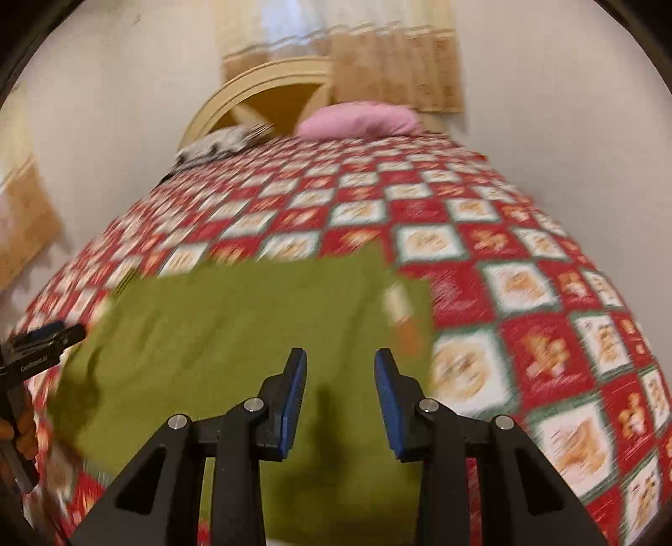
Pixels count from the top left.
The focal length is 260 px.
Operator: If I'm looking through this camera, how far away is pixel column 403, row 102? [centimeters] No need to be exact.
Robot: 117 cm.
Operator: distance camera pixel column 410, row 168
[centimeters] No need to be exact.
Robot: 55 cm.
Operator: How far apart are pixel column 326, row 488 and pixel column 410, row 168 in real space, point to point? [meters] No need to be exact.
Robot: 0.62 m.
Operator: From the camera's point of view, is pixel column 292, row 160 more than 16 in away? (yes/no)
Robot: Yes.
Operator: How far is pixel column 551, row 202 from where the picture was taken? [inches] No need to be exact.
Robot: 44 in.
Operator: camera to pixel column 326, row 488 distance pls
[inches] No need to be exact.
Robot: 4 in.
